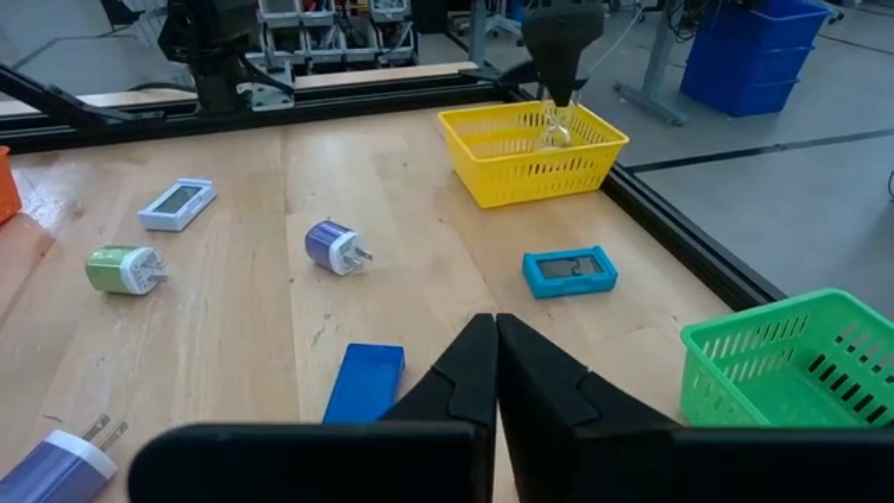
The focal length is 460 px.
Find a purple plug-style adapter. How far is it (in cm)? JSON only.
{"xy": [333, 248], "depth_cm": 33.0}
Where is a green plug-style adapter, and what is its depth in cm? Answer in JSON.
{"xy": [123, 270], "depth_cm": 31.1}
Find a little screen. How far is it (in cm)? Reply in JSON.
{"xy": [572, 270], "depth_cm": 33.4}
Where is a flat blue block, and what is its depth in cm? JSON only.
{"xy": [365, 380], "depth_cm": 25.6}
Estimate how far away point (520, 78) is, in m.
0.622
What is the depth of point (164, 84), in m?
0.637
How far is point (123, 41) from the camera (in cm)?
346.7
